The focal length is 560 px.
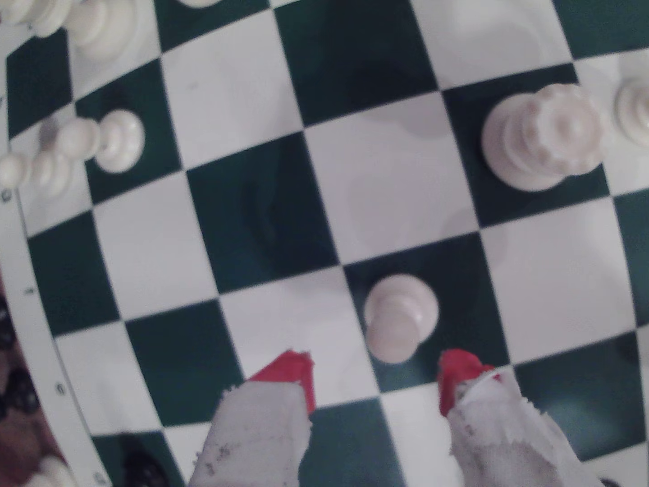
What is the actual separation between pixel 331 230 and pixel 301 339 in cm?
3.2

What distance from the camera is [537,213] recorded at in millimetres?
138

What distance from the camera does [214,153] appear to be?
156 millimetres

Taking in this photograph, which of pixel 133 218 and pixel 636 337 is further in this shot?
pixel 133 218

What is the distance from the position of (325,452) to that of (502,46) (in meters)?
0.128

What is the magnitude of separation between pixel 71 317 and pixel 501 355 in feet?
0.468

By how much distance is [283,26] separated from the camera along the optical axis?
0.148 m

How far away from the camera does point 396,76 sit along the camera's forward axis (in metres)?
0.143

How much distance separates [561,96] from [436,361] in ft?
0.276

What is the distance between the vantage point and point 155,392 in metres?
0.169

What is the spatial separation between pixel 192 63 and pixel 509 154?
9.6 cm

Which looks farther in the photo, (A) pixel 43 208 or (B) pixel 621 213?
(A) pixel 43 208

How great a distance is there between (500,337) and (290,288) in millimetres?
59

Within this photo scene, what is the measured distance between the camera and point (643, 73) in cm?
12.6

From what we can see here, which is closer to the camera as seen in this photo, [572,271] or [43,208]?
[572,271]

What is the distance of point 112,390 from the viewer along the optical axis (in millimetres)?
174

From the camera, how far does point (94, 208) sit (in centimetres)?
16.8

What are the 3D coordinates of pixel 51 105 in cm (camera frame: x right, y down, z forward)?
(-10.1, -5.0, 17.0)

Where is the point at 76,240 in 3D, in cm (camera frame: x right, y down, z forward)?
(-8.6, -0.2, 17.1)

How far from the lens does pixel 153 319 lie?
6.55 inches

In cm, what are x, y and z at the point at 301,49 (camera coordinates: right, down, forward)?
(-0.7, -5.4, 14.8)
